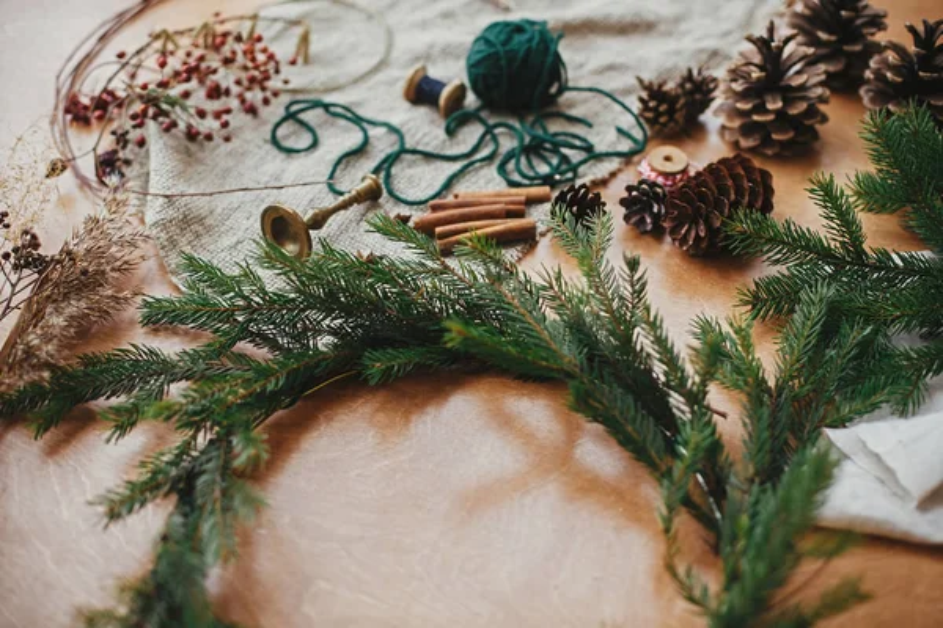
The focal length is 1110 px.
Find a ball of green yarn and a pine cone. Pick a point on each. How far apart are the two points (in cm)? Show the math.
Ball of green yarn: pixel (516, 66), depth ≈ 84.7 cm
Pine cone: pixel (772, 96), depth ≈ 80.5 cm
Difference in the image plane ≈ 18.7 cm
Depth difference = 84.7 − 80.5 = 4.2 cm
Total distance = √(difference in the image plane² + depth difference²) = √(18.7² + 4.2²) = 19.2 cm
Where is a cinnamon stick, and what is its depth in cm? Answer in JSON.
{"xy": [465, 215], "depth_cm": 76.8}
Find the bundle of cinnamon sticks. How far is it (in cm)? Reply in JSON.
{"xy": [483, 215], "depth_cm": 76.8}
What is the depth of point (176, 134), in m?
0.819
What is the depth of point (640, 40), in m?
0.943
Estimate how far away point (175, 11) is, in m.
0.945
